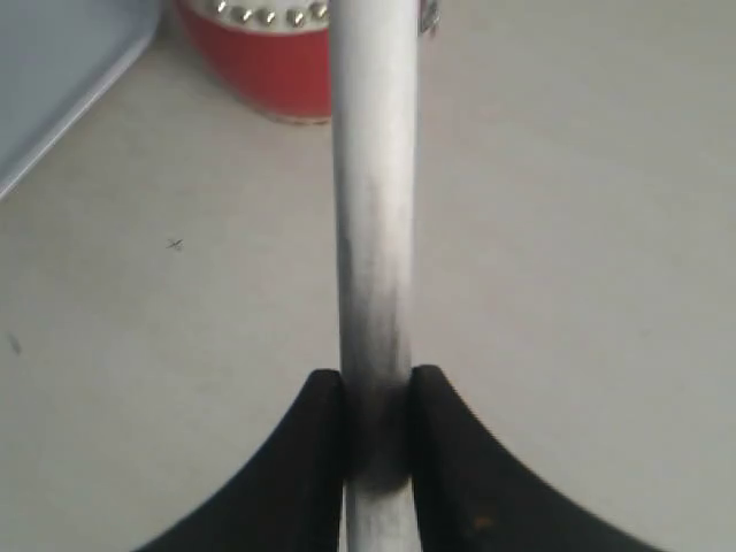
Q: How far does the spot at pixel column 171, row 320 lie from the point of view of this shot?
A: It's about 31.5cm away.
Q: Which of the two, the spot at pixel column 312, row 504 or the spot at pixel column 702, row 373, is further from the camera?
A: It's the spot at pixel column 702, row 373.
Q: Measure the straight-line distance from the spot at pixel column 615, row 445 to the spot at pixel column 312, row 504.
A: approx 25.3cm
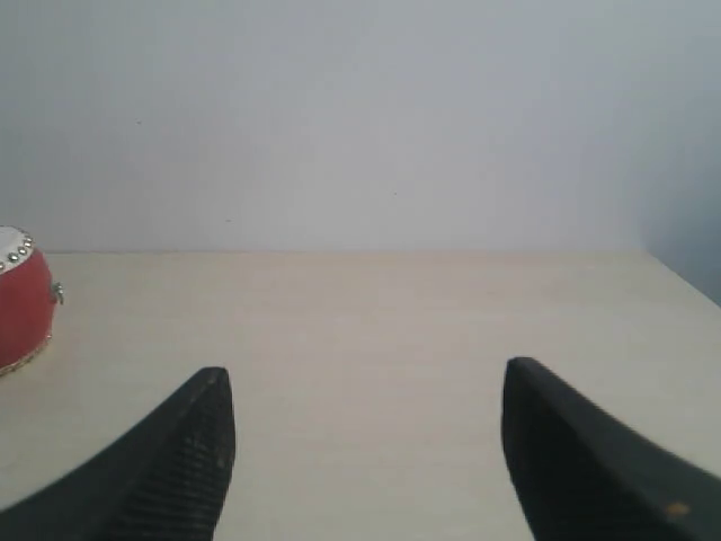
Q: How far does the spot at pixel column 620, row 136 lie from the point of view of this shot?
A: It's about 66.1cm away.
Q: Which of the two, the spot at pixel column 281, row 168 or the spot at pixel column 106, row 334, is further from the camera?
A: It's the spot at pixel column 281, row 168.
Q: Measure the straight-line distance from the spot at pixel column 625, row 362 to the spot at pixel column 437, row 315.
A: approx 17.7cm
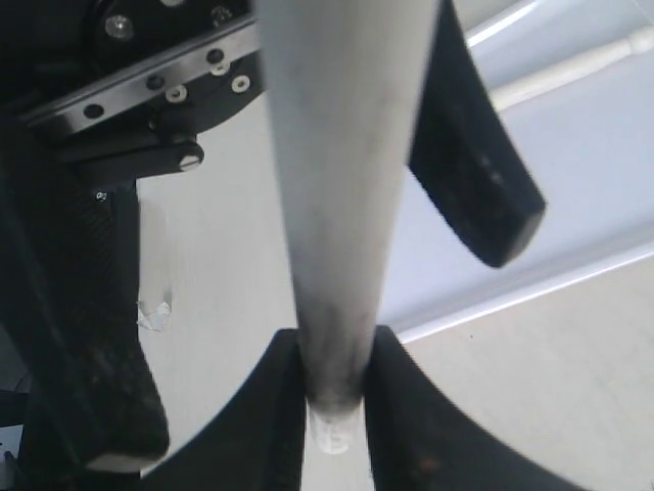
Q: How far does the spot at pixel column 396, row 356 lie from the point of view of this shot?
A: It's about 10.0cm away.
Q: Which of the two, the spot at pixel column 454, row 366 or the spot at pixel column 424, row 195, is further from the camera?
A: It's the spot at pixel column 424, row 195.
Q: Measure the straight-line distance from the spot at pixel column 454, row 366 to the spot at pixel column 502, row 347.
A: approx 2.9cm
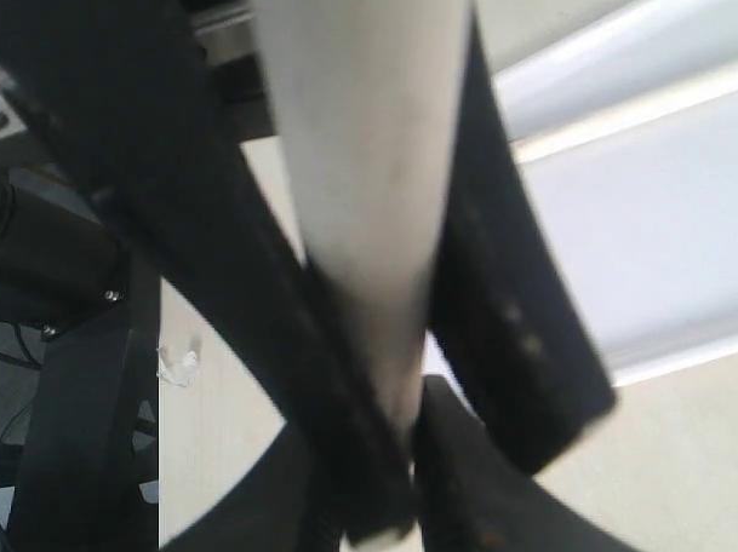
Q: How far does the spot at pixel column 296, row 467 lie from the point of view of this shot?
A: It's about 8.4cm away.
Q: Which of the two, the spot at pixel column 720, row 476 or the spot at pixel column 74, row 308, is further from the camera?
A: It's the spot at pixel column 74, row 308.
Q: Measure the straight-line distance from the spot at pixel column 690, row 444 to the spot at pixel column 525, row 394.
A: approx 21.2cm
